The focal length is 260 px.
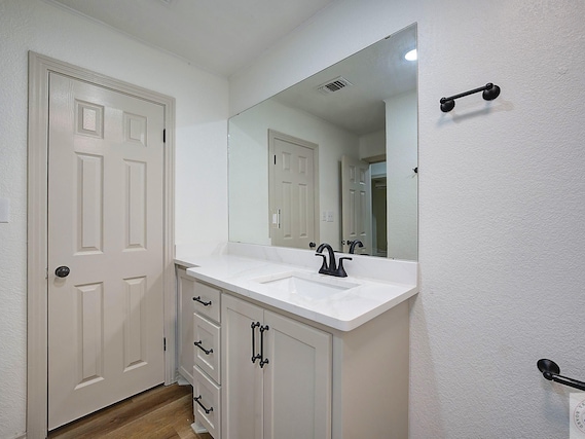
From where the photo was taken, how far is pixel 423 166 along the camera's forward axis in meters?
1.14

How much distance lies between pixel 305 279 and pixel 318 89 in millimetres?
1153

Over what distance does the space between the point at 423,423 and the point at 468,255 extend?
2.49 ft

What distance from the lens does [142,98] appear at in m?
1.76

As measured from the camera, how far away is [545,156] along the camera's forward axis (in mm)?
869

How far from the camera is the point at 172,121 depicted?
1892mm

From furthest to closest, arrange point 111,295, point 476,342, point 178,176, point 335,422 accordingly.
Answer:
point 178,176, point 111,295, point 476,342, point 335,422

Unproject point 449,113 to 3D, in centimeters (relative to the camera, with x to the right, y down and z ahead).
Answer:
(65, -44, 107)

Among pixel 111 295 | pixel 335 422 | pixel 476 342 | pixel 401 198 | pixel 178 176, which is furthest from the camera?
pixel 178 176

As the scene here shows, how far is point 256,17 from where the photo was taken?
156 cm

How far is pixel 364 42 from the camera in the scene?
1.33 metres

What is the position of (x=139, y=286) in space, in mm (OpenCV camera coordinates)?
(-1034, 451, 1747)

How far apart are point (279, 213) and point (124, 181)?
40.7 inches

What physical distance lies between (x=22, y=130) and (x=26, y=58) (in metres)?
0.38

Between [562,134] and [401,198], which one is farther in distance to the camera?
[401,198]

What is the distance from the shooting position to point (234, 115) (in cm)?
219

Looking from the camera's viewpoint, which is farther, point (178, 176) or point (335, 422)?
point (178, 176)

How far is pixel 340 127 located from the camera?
152 cm

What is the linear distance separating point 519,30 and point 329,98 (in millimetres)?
883

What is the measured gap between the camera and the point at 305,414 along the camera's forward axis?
0.89 metres

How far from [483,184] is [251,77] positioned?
5.83 ft

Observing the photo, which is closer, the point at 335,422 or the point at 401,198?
the point at 335,422

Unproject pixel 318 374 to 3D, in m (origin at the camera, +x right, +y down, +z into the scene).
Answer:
(0.08, 0.51, 0.84)
